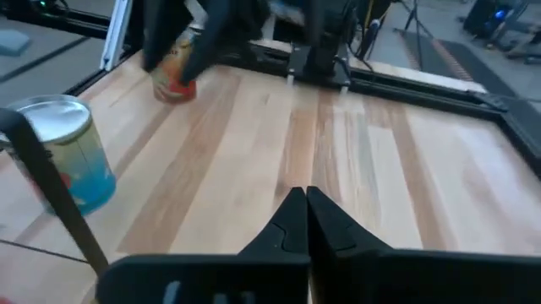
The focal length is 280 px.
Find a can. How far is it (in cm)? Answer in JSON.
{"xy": [57, 114], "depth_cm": 23.3}
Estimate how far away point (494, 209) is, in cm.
36.7
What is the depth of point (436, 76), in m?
0.663
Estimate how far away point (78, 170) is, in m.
0.240
